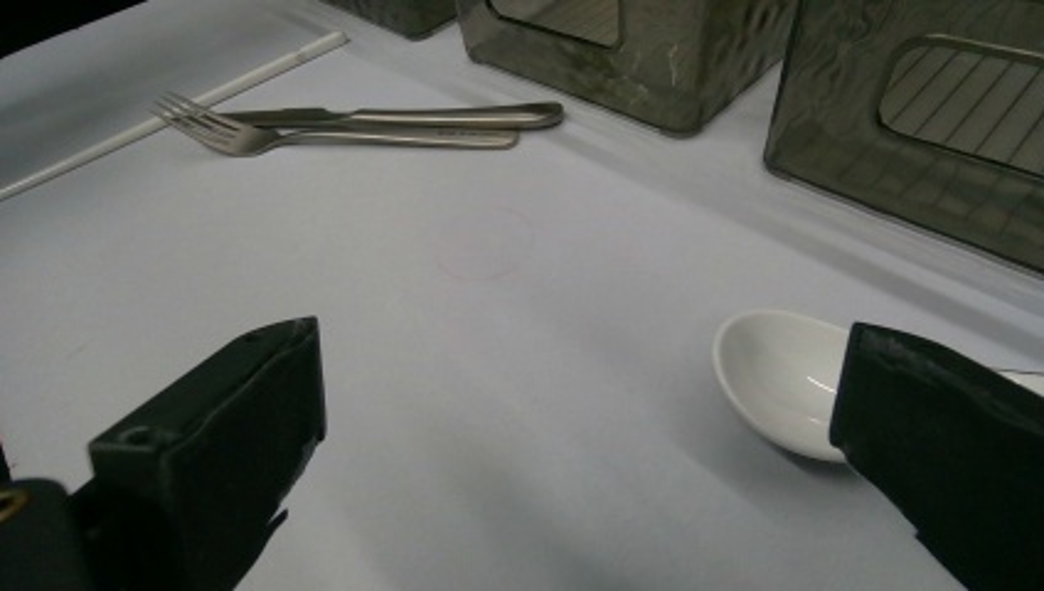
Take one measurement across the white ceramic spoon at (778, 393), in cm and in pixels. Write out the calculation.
Physical size ≈ 3.6 cm
Endpoints: (777, 442), (782, 311)
Apparent size = √((782 − 777)² + (442 − 311)²) = 131 px
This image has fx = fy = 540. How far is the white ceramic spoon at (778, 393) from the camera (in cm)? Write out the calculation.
Distance from the camera = focal length × physical size / apparent size = 540 × 3.6 / 131 = 14.8 cm
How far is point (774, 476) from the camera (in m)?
0.136
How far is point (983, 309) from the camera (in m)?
0.157
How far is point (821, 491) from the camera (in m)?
0.132
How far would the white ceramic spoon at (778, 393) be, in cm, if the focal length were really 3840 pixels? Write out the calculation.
Distance from the camera = focal length × physical size / apparent size = 3840 × 3.6 / 131 = 105.5 cm
